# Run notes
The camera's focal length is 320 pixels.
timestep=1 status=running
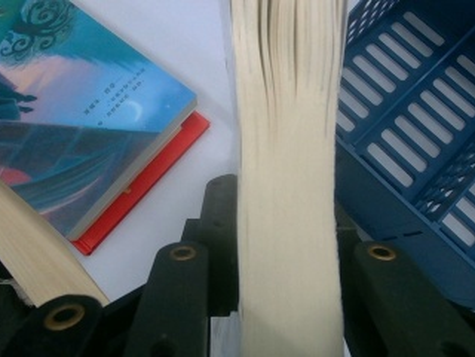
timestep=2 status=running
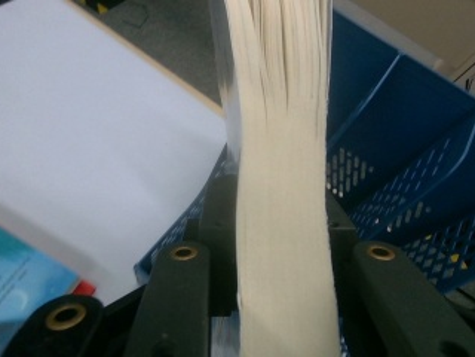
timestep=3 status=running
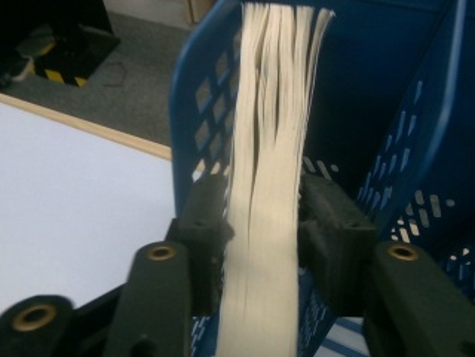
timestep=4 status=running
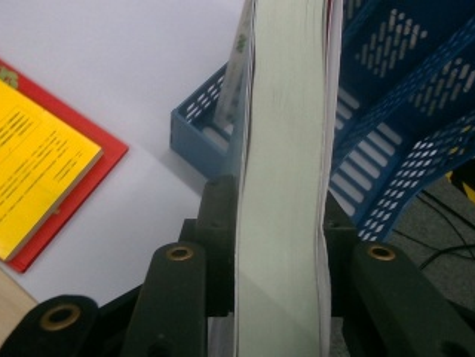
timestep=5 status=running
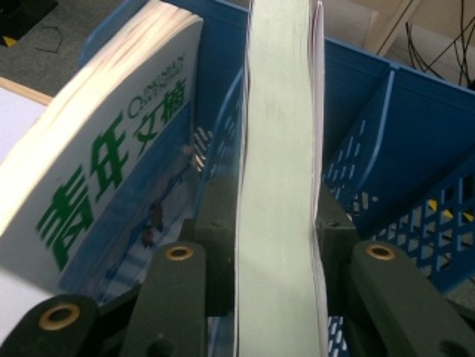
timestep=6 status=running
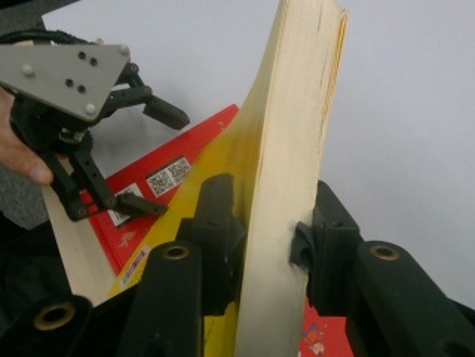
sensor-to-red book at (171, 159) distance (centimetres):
30.6
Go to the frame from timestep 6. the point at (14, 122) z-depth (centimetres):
21.9
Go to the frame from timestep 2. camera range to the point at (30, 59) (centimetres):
51.6
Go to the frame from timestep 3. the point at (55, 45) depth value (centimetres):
150.1
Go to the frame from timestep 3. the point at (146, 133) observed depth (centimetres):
126.0
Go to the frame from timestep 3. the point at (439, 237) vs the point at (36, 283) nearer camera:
point at (439, 237)
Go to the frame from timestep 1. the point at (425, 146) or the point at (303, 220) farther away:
point at (425, 146)
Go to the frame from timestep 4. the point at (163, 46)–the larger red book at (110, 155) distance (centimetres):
17.7
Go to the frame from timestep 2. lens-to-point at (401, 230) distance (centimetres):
43.5
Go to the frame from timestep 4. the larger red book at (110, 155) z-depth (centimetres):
37.5
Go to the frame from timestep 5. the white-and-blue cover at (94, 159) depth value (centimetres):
18.1
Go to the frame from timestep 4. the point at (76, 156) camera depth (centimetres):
35.0
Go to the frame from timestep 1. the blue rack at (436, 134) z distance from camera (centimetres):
35.0
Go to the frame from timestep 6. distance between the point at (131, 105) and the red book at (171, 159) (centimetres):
6.2
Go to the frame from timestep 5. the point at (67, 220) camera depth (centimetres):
17.6
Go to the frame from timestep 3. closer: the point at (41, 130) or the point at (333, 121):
point at (333, 121)
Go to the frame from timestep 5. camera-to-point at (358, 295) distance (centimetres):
7.1
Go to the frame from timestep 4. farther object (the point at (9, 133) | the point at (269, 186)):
point at (9, 133)
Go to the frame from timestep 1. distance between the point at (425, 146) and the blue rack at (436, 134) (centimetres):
2.0
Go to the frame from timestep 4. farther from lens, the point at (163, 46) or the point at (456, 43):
point at (163, 46)
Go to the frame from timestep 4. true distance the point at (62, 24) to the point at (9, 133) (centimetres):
17.7
